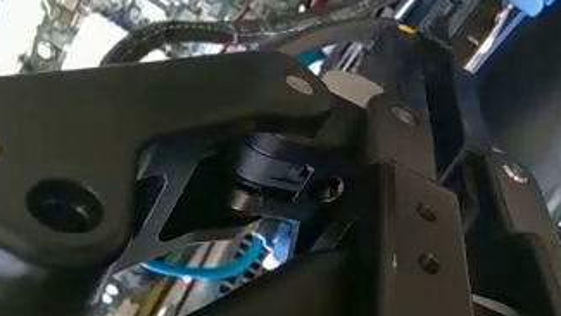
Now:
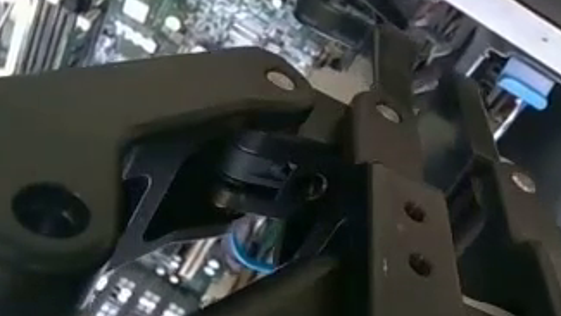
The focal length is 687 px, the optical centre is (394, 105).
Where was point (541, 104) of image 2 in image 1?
[534, 8]
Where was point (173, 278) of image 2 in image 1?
hidden
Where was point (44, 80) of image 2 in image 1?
on the gripper
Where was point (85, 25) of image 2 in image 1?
out of view
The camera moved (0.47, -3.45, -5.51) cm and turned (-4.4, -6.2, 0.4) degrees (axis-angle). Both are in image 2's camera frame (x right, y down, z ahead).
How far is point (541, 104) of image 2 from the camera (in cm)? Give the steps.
Same point in image 1: (534, 8)
Lens distortion: small
Without the rotation = (534, 8) rotated by (4.4, 6.2, -0.4) degrees = (615, -51)
Shift in y = -51 - 104 = -155 px
Pixels from centre = -51 - 105 = -156 px
Depth = (focal length * move down - pixels from centre * move ahead) / shift = (687 * (-3.45) - (-156) * (-5.51)) / (-155) = (-2370.15 - 859.56) / (-155) = -3229.71 / (-155) = 20.8 cm
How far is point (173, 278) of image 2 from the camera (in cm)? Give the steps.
Same point in image 1: hidden, so can't triangulate
Depth: about 49.6 cm
